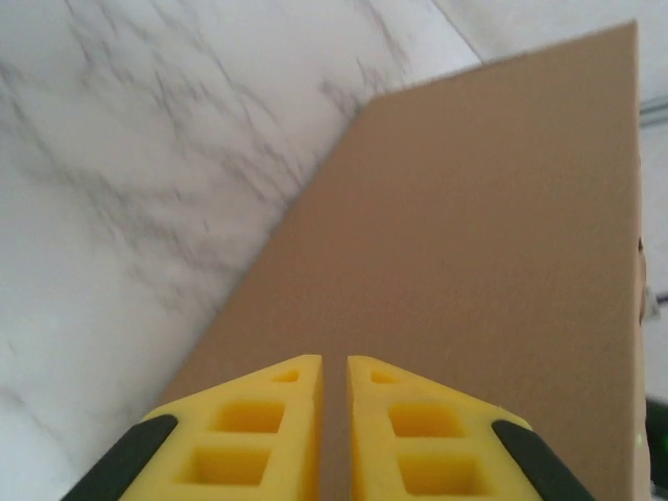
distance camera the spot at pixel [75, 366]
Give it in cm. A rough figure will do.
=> 15
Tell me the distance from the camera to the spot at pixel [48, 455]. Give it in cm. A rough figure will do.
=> 14
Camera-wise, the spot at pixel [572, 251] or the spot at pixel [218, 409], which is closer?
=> spot at pixel [218, 409]
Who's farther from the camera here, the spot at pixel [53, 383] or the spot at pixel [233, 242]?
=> spot at pixel [233, 242]
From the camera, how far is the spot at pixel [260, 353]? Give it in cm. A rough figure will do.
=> 15
